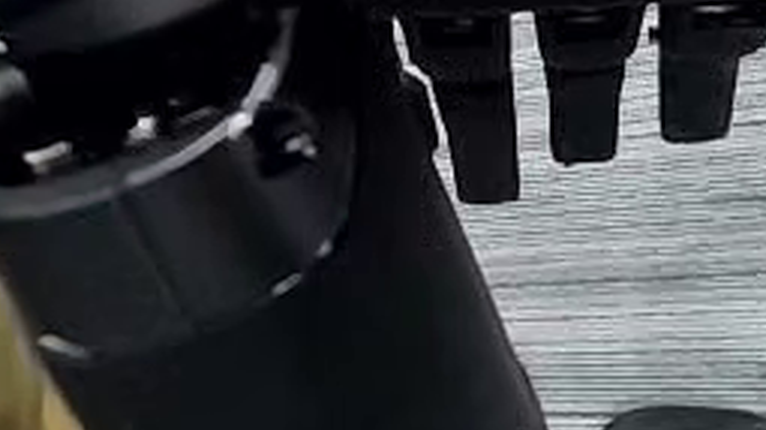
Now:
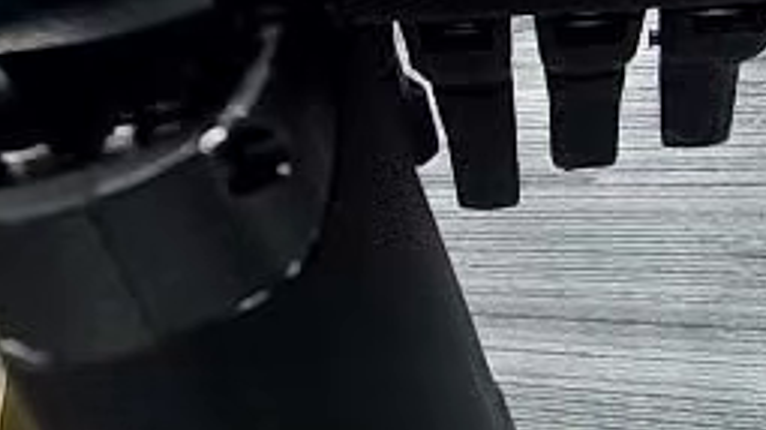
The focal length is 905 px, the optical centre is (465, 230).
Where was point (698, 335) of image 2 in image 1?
[678, 286]
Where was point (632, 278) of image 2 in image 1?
[608, 235]
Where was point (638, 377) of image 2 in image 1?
[622, 335]
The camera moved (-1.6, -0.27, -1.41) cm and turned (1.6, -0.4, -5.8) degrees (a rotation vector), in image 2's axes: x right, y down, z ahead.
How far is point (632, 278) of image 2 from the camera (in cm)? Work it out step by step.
Same point in image 1: (608, 235)
Lens distortion: small
Corrected for the turn = (608, 235) rotated by (-1.6, 0.4, 5.8) degrees = (612, 275)
Shift in x = 612 - 632 = -20 px
Pixels from centre = 612 - 465 = 147 px
Depth = (focal length * move right - pixels from centre * move ahead) / shift = (905 * (-1.6) - 147 * (-1.41)) / (-20) = (-1448 - (-207.27)) / (-20) = -1240.73 / (-20) = 62.0 cm
